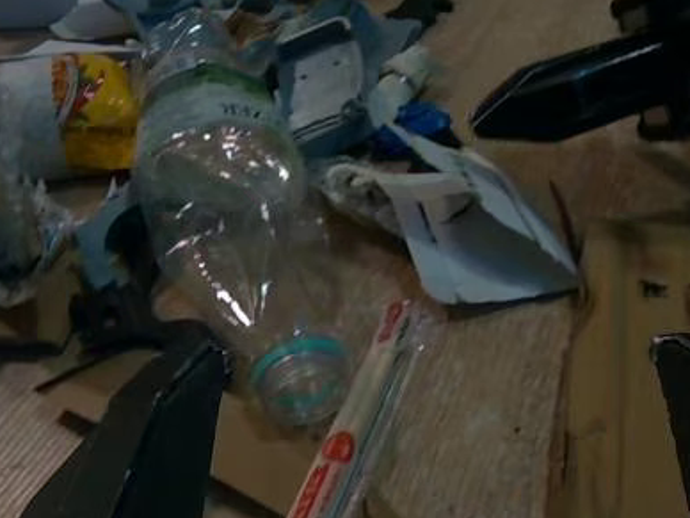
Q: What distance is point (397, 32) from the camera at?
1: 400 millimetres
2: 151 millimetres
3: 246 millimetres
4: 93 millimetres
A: 1
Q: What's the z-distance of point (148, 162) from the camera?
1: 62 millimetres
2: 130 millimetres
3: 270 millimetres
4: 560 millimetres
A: 3
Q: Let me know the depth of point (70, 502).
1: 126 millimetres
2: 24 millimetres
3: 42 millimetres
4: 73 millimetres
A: 4
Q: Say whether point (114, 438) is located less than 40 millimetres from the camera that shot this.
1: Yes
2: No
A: 2
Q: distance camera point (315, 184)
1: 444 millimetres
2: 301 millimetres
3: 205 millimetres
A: 2
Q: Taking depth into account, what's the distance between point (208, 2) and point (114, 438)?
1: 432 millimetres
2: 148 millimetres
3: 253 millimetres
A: 1
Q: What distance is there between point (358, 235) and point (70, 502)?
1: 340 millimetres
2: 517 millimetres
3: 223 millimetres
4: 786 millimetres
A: 3
